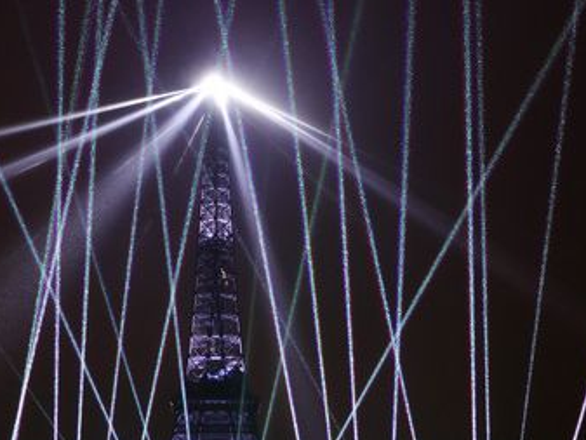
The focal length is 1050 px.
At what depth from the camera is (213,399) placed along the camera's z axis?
5721cm

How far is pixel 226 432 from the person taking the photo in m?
57.9

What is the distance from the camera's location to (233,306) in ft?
203

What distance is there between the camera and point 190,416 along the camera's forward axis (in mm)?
56830

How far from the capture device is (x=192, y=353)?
59040mm
